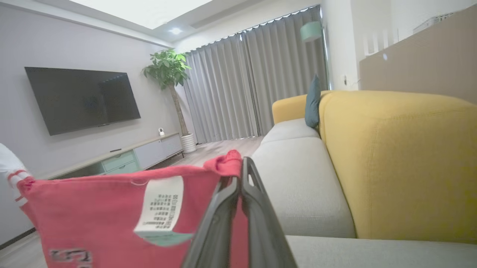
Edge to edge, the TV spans 0.7 m.
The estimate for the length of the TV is 1.2 m.
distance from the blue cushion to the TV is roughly 2.7 m
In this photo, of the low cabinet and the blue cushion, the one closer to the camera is the blue cushion.
